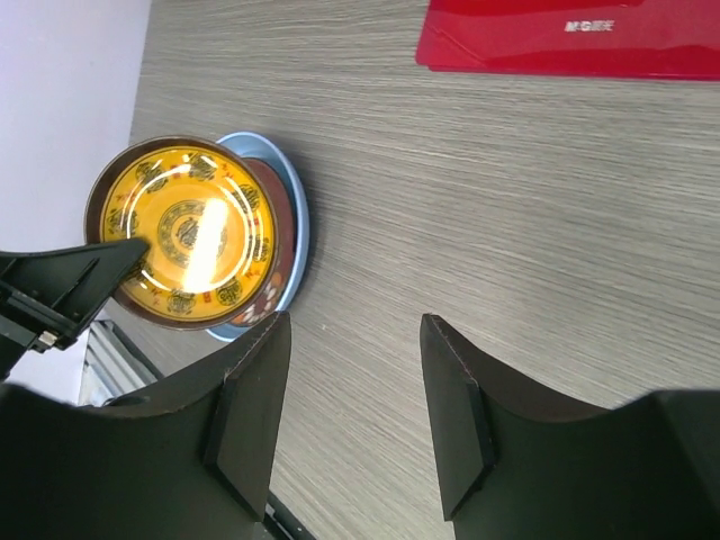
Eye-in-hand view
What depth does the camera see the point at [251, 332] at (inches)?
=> Around 4.7 in.
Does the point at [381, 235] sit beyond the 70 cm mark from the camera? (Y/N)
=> N
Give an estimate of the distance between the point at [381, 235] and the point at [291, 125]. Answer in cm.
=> They're about 15.0 cm apart.
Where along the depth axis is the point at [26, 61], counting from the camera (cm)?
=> Close to 54.5 cm.
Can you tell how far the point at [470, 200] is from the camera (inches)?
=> The depth is 11.3 in.
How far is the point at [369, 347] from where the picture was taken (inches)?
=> About 13.3 in from the camera.
